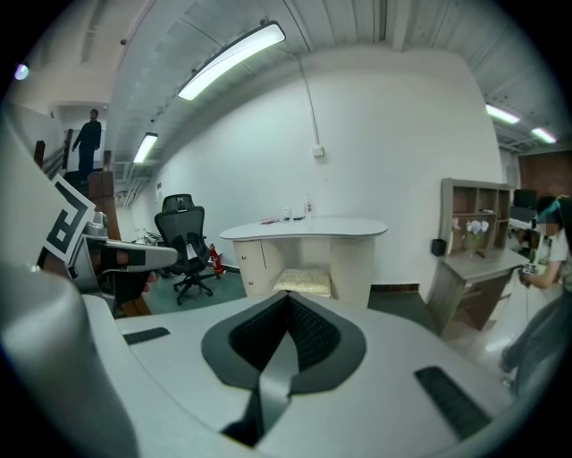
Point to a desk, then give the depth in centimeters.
x=305, y=231, 76.8 cm
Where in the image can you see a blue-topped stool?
This image doesn't seem to have a blue-topped stool in it.
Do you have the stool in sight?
yes
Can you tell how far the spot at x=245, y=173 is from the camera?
about 136.0 cm
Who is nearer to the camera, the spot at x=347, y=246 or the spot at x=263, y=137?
the spot at x=347, y=246
